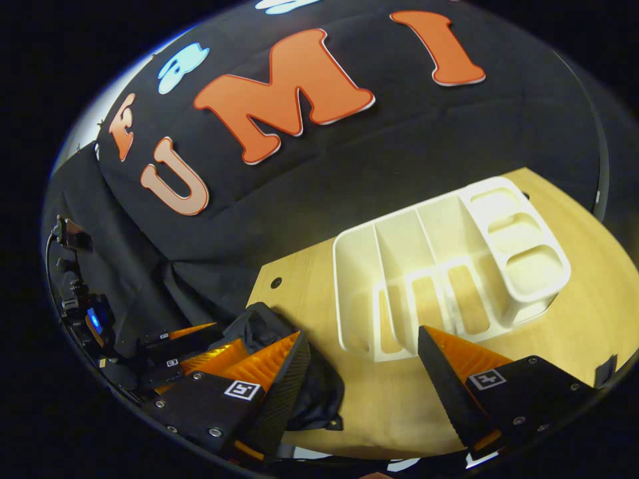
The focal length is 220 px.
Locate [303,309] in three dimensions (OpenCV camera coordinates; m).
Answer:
(-0.048, 0.219, 0.567)

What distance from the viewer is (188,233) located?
75.3 centimetres

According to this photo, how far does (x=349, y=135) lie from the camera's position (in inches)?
17.00

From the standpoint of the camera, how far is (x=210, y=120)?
1.312ft

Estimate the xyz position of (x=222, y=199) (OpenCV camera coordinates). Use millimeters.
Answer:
(-306, -140, 616)

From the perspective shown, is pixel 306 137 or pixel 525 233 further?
pixel 306 137

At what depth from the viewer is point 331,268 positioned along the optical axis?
63.1 cm

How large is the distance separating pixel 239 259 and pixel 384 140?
759 mm

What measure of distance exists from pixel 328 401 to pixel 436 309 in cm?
29.2

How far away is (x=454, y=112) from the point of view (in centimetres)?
33.3

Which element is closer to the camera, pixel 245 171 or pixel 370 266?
pixel 370 266

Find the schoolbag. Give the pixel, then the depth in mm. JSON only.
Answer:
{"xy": [317, 392], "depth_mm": 304}

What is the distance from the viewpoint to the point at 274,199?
2.005 feet

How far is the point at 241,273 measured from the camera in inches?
38.73

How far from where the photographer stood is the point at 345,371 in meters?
0.353

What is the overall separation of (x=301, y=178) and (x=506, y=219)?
0.474 metres

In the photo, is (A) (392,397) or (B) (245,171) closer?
(A) (392,397)

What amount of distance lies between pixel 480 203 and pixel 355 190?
0.350 meters
